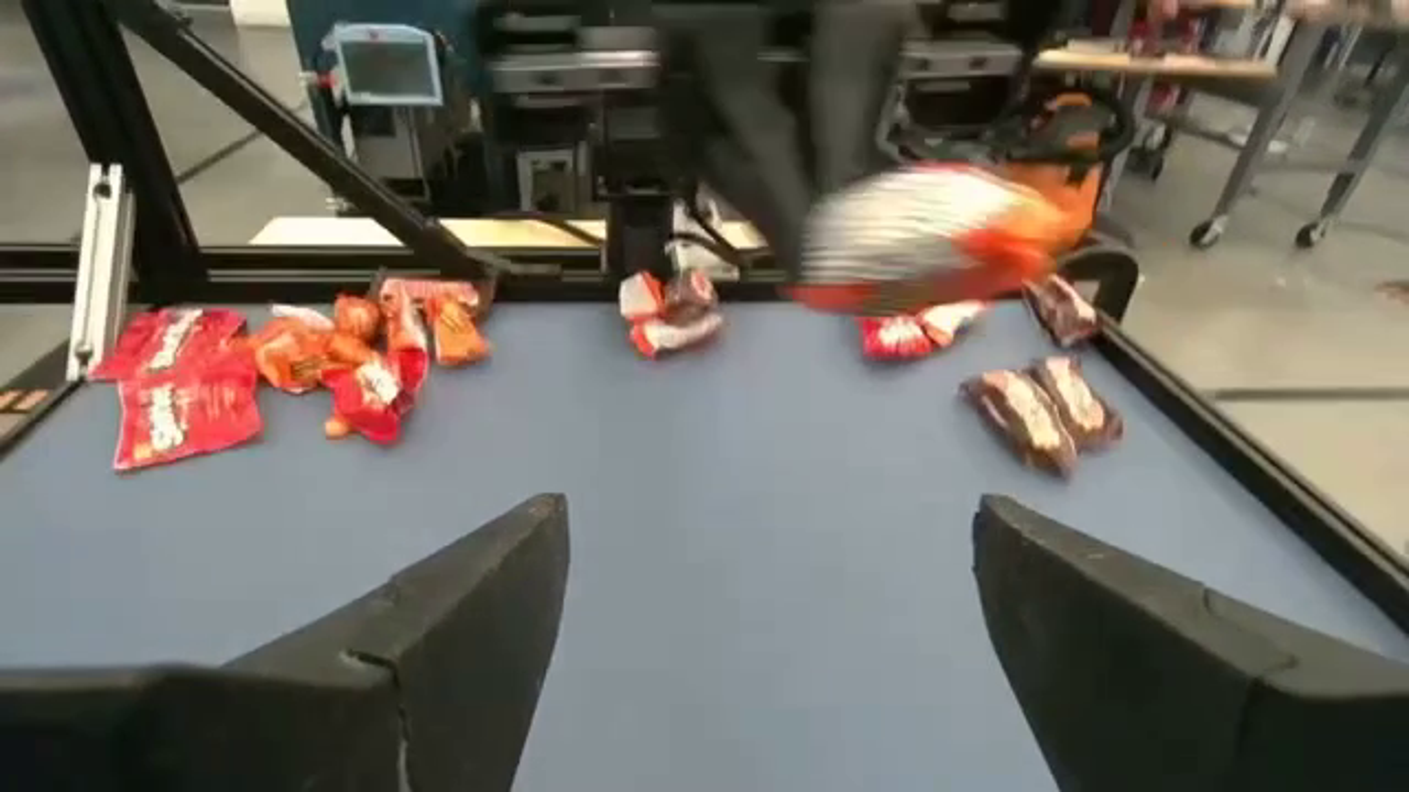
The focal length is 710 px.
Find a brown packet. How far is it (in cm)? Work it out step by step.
Location: (1016, 408)
Edges: (985, 375), (1073, 469)
Size in pixels = sqrt((1073 - 985)^2 + (469 - 375)^2) = 129 px
Real size: about 8.2 cm
Depth = focal length * real size / size in pixels = 710 * 8.2 / 129 = 45.1 cm
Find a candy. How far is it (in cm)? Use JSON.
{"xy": [892, 337], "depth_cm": 52.5}
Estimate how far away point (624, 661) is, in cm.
30.9
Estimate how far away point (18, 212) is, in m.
2.405
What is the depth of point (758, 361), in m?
0.522
